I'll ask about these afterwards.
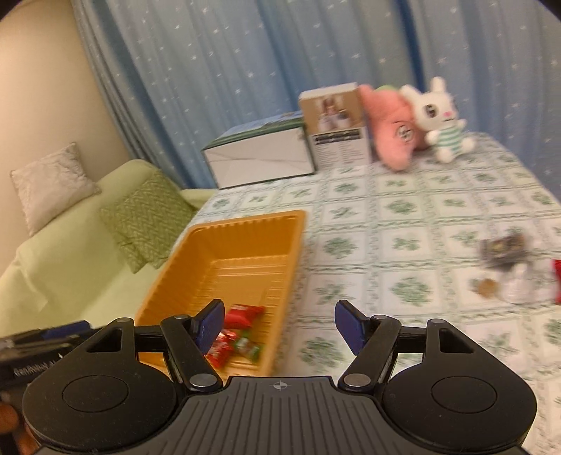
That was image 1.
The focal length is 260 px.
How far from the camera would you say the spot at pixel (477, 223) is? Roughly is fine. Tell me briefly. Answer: Around 33 cm.
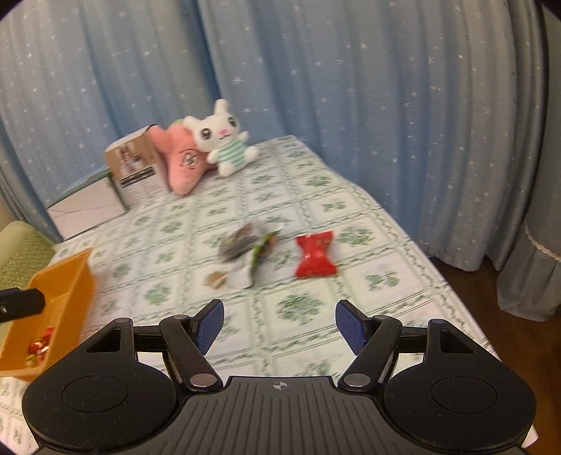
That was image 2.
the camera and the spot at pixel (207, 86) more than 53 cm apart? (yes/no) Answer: yes
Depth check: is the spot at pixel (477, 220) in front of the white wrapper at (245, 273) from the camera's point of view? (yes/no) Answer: no
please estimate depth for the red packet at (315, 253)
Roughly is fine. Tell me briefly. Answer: 32 cm or so.
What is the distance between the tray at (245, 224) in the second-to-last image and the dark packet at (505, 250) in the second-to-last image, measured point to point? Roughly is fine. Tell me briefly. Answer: It comes to 38 cm.
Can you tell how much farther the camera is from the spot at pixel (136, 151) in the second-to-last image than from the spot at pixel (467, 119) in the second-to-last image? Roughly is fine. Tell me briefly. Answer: That's about 85 cm.
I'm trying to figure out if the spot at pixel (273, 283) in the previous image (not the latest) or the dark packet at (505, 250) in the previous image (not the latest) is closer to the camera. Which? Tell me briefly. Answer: That would be the dark packet at (505, 250) in the previous image (not the latest).
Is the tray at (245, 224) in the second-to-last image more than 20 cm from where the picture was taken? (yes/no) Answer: yes
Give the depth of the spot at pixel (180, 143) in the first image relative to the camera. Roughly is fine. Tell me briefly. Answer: It's 125 cm away.
